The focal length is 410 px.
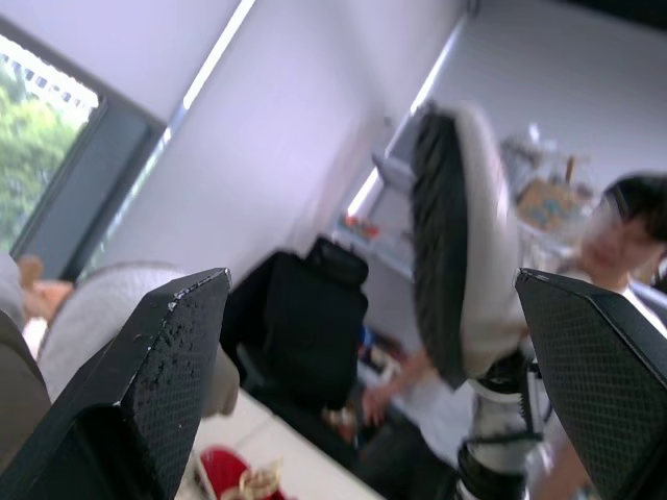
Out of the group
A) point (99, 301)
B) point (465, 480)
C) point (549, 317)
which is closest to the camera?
point (549, 317)

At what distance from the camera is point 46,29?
0.788 meters

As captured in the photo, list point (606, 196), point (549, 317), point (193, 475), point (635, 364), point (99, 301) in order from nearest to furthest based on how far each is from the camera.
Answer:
point (635, 364) < point (549, 317) < point (99, 301) < point (193, 475) < point (606, 196)

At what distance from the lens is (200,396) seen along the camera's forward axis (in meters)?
0.083

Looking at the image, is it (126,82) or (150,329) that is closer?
(150,329)

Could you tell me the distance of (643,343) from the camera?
0.209 feet

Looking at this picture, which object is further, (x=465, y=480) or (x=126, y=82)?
(x=126, y=82)

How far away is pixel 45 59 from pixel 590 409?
1.066 metres

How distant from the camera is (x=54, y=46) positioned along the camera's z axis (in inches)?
32.17

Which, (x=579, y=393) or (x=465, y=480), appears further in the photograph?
(x=465, y=480)

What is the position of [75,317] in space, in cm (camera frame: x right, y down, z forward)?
(-15.2, 3.8, 23.9)

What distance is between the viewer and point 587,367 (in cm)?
7.4

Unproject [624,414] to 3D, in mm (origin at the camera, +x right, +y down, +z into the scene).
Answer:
(45, 25, 64)

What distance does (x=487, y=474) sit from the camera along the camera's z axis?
328 millimetres

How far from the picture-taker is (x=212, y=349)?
91mm

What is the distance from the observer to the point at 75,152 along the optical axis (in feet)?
3.381

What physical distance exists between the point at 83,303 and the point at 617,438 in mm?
262

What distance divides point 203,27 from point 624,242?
1.132m

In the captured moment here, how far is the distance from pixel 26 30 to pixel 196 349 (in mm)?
986

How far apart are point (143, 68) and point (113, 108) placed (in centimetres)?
13.0

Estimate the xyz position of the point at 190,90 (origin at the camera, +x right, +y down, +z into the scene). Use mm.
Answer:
(-409, -455, 1152)

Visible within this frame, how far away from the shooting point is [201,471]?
487 mm

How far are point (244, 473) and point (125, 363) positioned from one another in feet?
1.641
